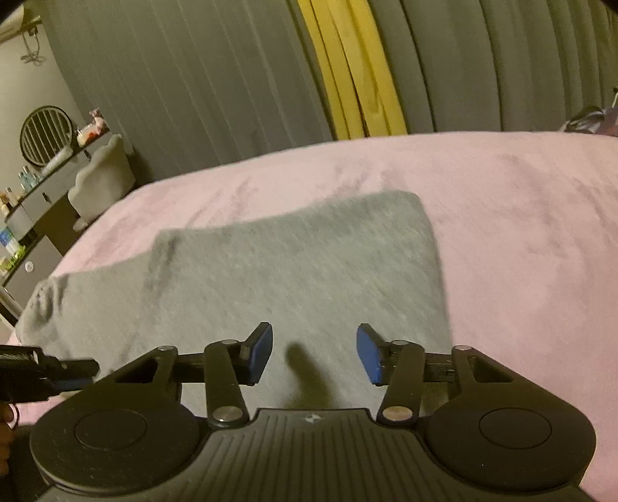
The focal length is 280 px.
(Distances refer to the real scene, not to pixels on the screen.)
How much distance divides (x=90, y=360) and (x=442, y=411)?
247mm

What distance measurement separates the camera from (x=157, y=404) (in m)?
0.055

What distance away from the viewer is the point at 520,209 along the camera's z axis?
10.04 inches

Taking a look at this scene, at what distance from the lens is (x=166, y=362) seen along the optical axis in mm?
78

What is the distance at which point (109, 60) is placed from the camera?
40.81 inches

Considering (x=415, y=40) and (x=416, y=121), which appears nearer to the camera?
(x=415, y=40)

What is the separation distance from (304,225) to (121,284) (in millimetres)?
250

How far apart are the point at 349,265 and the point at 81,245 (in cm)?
71.9

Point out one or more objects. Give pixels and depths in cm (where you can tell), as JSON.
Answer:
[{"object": "dressing table", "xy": [43, 185]}, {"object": "yellow strip", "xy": [355, 70], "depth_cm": 88.5}, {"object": "pink bedspread", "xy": [502, 216], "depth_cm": 25.8}]

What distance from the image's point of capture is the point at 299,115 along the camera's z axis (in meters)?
1.101

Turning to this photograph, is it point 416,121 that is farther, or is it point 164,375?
point 416,121

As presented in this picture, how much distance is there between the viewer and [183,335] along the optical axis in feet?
0.754

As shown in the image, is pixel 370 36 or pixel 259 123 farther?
pixel 259 123

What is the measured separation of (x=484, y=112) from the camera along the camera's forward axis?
888 mm

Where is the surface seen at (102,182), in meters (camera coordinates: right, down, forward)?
(-1.133, -0.412, 1.232)

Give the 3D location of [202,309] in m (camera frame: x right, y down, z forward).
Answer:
(-0.096, 0.046, 0.242)

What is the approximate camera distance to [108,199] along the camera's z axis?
1.311 metres

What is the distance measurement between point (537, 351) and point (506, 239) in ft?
0.399
